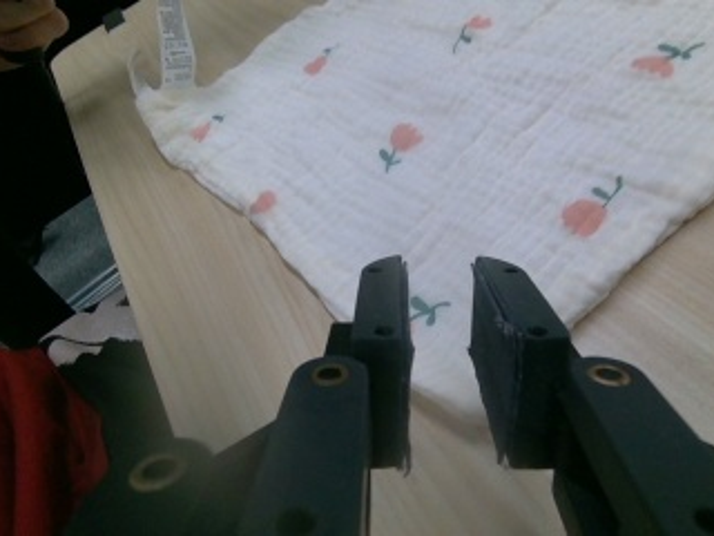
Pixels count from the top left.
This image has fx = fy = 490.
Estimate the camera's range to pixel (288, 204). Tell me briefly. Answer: Roughly 22.4 cm.
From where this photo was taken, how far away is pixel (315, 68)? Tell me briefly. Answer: Depth: 28.8 cm.
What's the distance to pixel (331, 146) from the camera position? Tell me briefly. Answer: Roughly 23.6 cm from the viewpoint.
